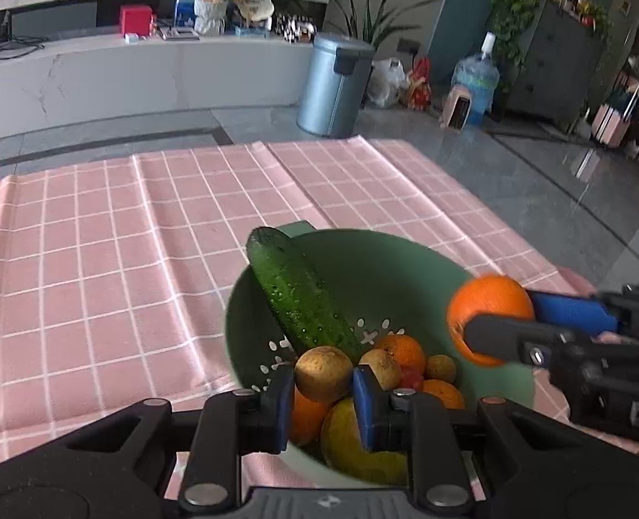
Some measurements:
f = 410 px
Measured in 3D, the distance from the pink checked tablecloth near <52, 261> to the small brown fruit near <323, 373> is 29.9 centimeters.
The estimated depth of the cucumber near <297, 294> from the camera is 23.2 centimeters.
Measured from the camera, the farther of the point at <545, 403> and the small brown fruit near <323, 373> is the point at <545, 403>.
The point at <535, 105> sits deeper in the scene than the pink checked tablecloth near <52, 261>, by 222.5 centimeters.
